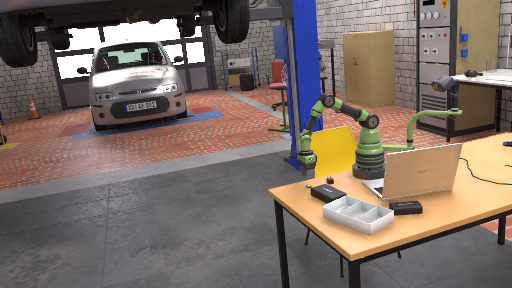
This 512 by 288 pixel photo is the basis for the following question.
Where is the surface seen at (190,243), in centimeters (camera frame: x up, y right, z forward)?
(-74.8, -49.2, 319.8)

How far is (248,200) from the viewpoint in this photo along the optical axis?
3.886 meters

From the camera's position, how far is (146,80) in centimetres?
722.2

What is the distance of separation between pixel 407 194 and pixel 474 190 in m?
0.295

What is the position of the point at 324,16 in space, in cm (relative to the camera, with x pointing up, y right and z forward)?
(274.9, 147.7, 917.8)

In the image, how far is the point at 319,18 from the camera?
9417mm

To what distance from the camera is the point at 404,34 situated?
6718 mm

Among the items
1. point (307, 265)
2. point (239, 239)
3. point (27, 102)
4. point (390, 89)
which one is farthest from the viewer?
point (27, 102)

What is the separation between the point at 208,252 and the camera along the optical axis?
304.1 cm

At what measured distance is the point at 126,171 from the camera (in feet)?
16.814

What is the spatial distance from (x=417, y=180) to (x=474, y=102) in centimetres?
388.6

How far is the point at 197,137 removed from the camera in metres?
6.446

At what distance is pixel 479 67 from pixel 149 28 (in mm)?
8010

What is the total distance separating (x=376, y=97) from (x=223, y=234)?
15.435ft

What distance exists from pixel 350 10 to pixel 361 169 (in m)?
6.718

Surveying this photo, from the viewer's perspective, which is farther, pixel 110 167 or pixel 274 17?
pixel 110 167

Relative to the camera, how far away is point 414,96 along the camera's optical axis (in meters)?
6.744

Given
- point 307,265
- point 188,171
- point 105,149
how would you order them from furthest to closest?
point 105,149 → point 188,171 → point 307,265

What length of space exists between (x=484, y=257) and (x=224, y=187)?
239.5 cm

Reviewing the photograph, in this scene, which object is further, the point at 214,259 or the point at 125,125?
the point at 125,125

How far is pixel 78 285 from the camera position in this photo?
2.792 meters

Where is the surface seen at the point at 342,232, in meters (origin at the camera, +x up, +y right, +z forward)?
(-0.332, 0.324, 1.595)
